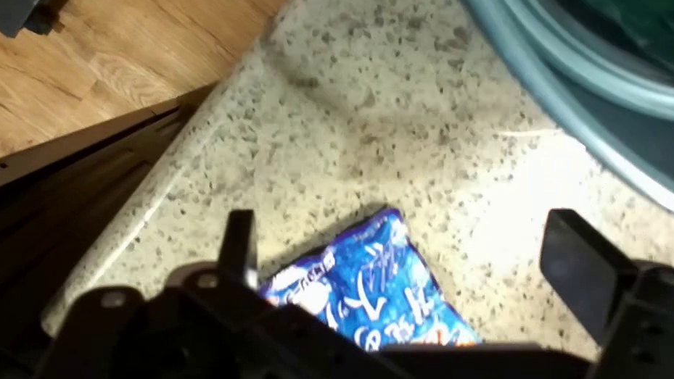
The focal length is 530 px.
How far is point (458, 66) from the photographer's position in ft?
0.780

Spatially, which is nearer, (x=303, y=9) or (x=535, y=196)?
(x=303, y=9)

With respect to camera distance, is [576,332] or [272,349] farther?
[576,332]

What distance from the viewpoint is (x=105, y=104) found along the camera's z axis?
1033 mm

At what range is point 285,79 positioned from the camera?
0.230 metres

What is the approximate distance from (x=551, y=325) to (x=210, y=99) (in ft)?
0.650

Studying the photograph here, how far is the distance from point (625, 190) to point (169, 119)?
69.6 cm

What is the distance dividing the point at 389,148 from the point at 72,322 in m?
0.168

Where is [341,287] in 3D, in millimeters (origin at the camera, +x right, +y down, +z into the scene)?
(2, 44, 240)

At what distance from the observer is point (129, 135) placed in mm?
604

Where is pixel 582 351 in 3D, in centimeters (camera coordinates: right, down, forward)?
(12.3, 8.1, 27.8)

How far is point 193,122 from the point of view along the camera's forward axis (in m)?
0.236

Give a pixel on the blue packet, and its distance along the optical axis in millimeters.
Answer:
[376, 285], 241 millimeters

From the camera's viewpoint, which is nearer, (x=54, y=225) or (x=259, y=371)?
(x=259, y=371)

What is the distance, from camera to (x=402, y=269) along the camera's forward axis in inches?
9.57

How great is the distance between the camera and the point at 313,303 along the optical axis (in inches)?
9.42

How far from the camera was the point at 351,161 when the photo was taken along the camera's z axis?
9.50 inches

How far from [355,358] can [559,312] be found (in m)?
0.215
